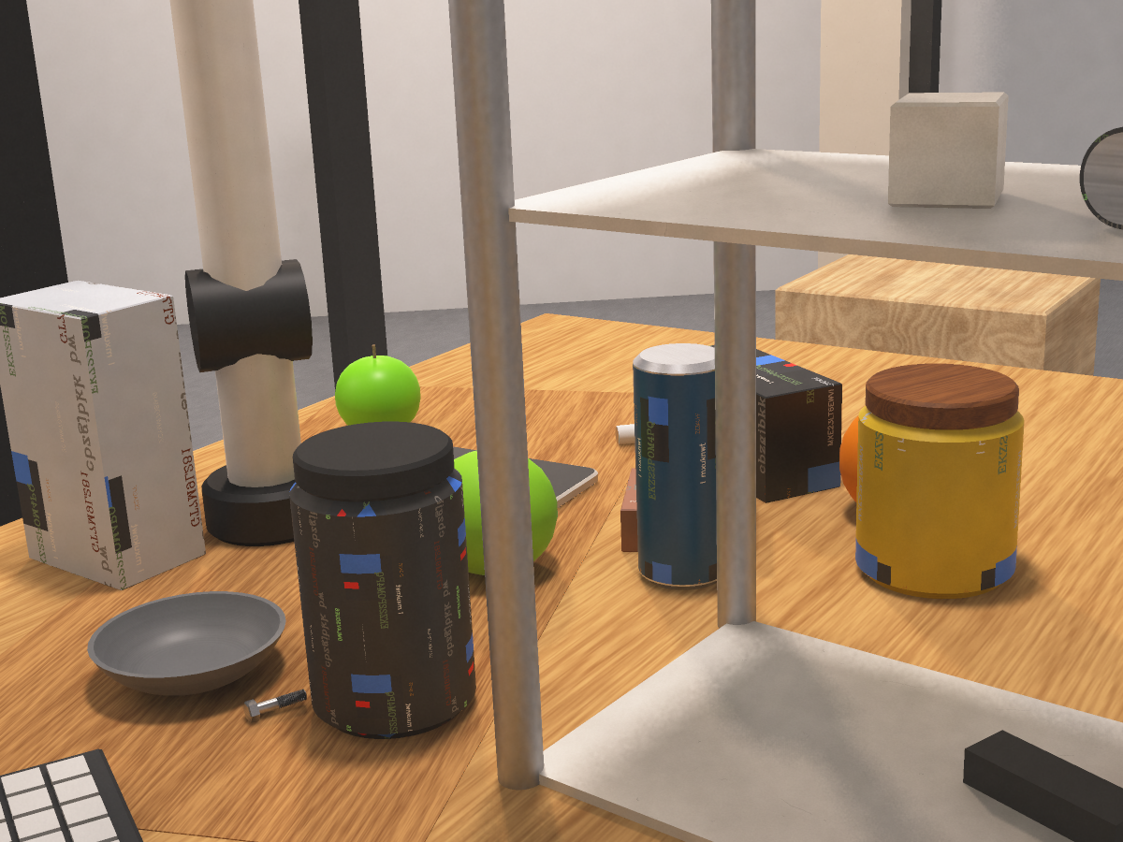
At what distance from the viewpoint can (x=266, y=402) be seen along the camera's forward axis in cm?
90.4

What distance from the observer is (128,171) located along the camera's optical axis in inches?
165.35

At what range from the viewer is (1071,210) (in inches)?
19.98

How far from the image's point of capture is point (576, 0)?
414.6 cm

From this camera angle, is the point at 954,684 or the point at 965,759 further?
the point at 954,684

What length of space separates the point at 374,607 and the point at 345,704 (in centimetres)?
5.4

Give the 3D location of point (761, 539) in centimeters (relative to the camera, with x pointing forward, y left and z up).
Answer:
(89.5, -12.4, -7.3)

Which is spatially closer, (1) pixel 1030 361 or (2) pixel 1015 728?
(2) pixel 1015 728

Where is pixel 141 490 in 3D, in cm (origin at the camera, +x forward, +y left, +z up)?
(86.0, 24.9, -4.1)

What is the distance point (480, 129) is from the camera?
0.55m

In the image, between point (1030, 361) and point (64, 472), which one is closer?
point (64, 472)

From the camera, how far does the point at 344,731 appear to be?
0.68 metres

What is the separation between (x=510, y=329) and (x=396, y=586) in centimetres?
14.6

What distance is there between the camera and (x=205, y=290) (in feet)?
2.87

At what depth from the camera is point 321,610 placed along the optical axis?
2.182 ft

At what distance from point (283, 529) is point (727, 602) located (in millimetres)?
302

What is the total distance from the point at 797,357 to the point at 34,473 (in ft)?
2.21
